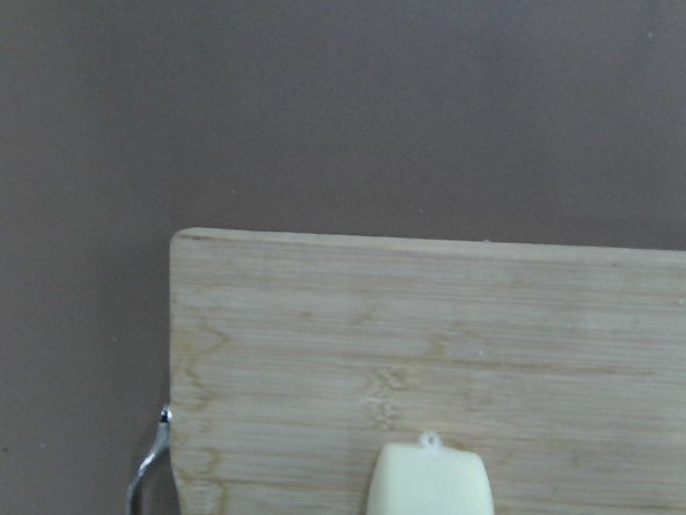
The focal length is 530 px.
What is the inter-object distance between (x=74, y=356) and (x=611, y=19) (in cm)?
22.3

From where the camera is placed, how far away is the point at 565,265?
169 mm

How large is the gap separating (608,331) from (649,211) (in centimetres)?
4.6

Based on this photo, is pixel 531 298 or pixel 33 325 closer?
pixel 531 298

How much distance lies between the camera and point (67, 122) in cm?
18.9

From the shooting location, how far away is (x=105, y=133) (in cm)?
18.8

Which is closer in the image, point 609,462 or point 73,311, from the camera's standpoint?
point 609,462

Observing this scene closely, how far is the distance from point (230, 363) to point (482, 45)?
13.6 centimetres

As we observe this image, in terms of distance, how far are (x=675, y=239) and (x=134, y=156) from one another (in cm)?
19.1

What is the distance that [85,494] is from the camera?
20.8 centimetres

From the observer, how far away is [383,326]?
174mm

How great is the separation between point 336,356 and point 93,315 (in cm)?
9.3

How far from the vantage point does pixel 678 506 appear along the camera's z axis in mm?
178

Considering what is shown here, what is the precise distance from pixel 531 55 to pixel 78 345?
19.1 centimetres

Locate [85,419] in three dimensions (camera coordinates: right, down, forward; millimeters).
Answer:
(-98, 62, 203)

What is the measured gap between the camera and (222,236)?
17.4 cm

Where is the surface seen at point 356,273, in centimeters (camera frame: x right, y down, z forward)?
(0.4, 0.5, 17.2)

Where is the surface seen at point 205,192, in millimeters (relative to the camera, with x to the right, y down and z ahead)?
(-49, -23, 189)

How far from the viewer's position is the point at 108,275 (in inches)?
7.69

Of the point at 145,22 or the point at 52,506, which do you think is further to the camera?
the point at 52,506

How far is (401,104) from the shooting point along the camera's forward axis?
0.18 m
